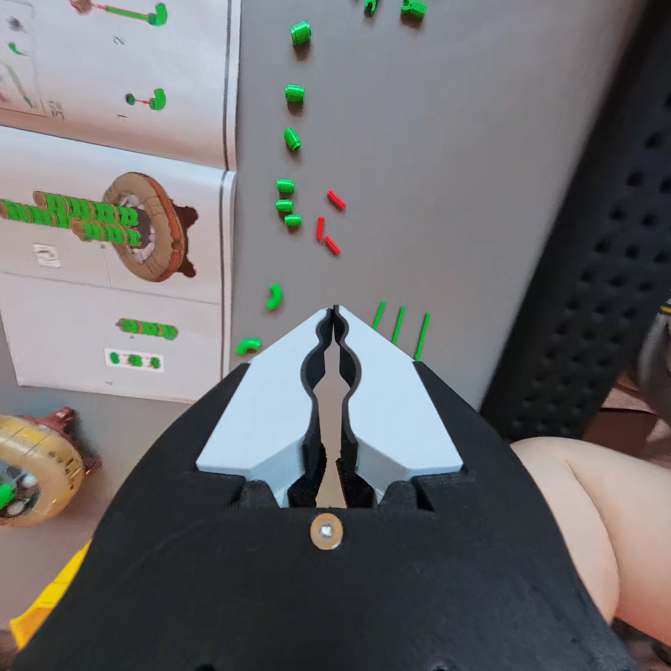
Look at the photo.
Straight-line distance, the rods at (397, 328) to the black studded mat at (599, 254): 15.2 centimeters.
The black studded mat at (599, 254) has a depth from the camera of 20.4 centimeters.
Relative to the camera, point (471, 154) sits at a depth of 19.5 centimeters.
